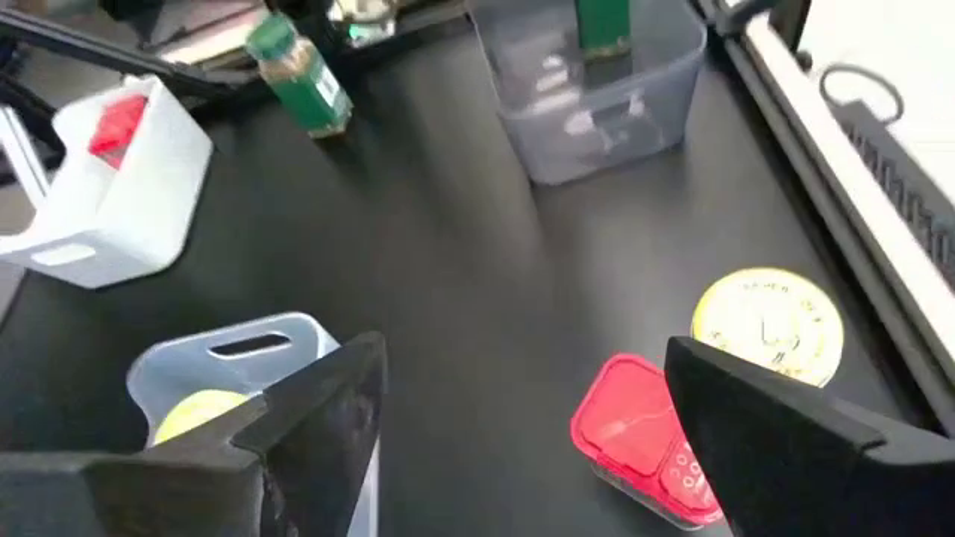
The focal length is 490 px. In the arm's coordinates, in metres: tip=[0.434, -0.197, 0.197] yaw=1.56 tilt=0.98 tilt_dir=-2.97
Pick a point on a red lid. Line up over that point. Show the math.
Red lid: at (624, 425)
Spot straight below the gripper: (593, 496)
Error right in the picture ≈ 0.021 m
Error up in the picture ≈ 0.013 m
Picture right, in the arm's axes = (cos(yaw), sin(yaw)) = (cos(1.56), sin(1.56)) = (0.011, 1.000)
Picture up, in the arm's axes = (-sin(yaw), cos(yaw)) = (-1.000, 0.011)
Move = error right × picture right + error up × picture up = 0.021 × (0.011, 1.000) + 0.013 × (-1.000, 0.011) = (-0.013, 0.021) m
New position = tip + move = (0.434, -0.197) + (-0.013, 0.021) = (0.421, -0.176) m
Length of the move = √((-0.013)² + 0.021²) = 0.025 m
Lined up already (within 0.02 m)? 0.025 ≥ 0.02, so no
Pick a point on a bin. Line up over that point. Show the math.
Bin: at (594, 112)
Spot straight below the gripper: (593, 496)
Error right in the picture ≈ 0.033 m
Error up in the picture ≈ 0.219 m
Picture right, in the arm's axes = (cos(yaw), sin(yaw)) = (cos(1.56), sin(1.56)) = (0.011, 1.000)
Picture up, in the arm's axes = (-sin(yaw), cos(yaw)) = (-1.000, 0.011)
Move = error right × picture right + error up × picture up = 0.033 × (0.011, 1.000) + 0.219 × (-1.000, 0.011) = (-0.219, 0.035) m
New position = tip + move = (0.434, -0.197) + (-0.219, 0.035) = (0.215, -0.162) m
Length of the move = √((-0.219)² + 0.035²) = 0.222 m
Lined up already (within 0.02 m)? 0.222 ≥ 0.02, so no
